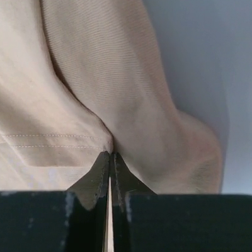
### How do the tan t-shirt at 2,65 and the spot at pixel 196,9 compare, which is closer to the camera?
The spot at pixel 196,9.

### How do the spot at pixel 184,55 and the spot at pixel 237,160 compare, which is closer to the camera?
The spot at pixel 184,55.

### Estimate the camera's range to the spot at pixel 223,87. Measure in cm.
10.3 centimeters.

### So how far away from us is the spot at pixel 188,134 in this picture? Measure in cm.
11.8 centimeters.

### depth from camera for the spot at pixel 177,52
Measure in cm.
10.1 centimeters.

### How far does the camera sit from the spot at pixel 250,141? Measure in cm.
11.3 centimeters.

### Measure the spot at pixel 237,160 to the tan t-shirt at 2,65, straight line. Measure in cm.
14.4 centimeters.

